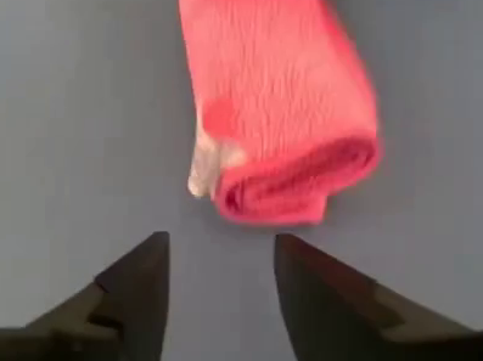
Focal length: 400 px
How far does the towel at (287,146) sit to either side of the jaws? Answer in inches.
Maybe 1.1 in right.
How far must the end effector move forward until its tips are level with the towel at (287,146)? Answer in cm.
Close to 4.1 cm.
